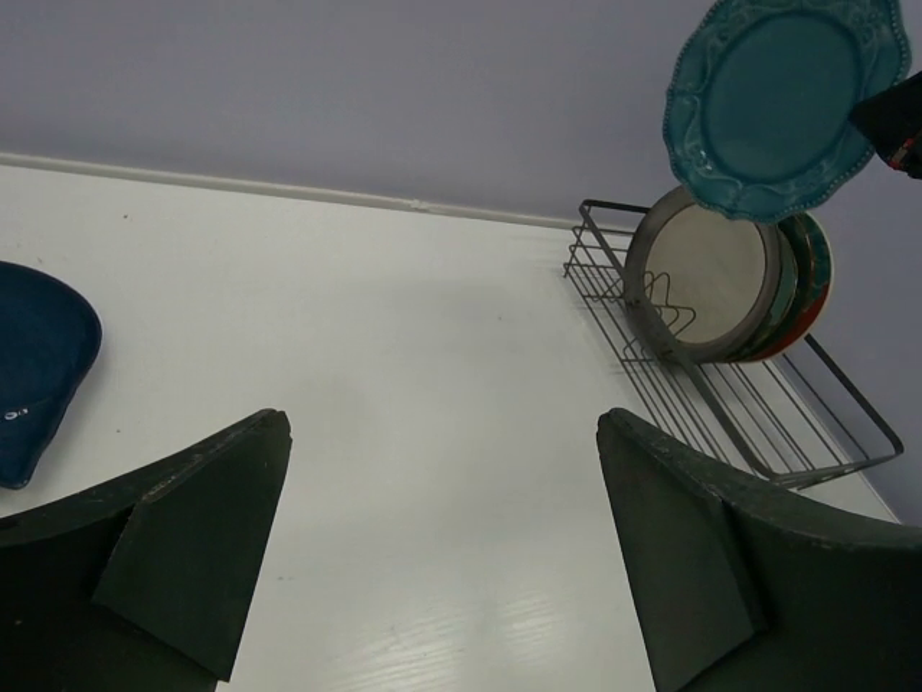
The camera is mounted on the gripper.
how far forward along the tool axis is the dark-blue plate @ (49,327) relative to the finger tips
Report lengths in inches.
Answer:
8
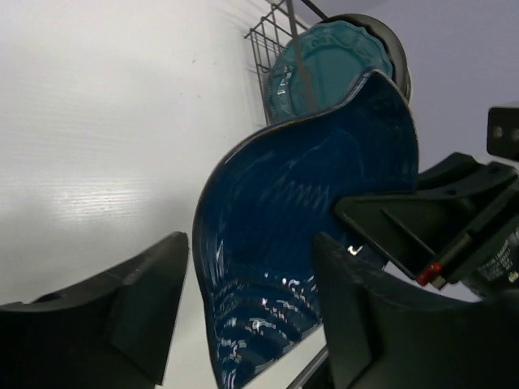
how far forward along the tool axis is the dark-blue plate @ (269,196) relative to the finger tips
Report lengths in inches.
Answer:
1
